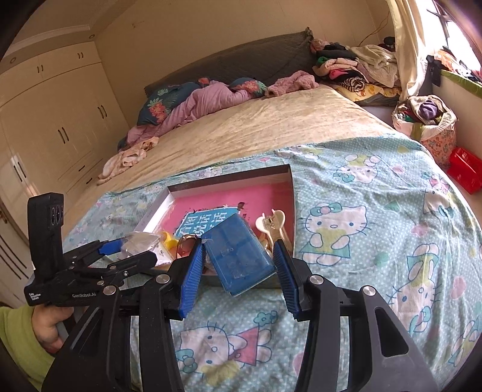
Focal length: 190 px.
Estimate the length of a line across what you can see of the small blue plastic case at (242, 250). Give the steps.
True size ≈ 3.0 cm
Opposite edges: (214, 268), (258, 241)
Size in pixels = √((258 - 214)² + (268 - 241)²) = 52 px
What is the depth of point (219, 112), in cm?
134.2
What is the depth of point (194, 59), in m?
1.79
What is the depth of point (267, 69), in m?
1.58
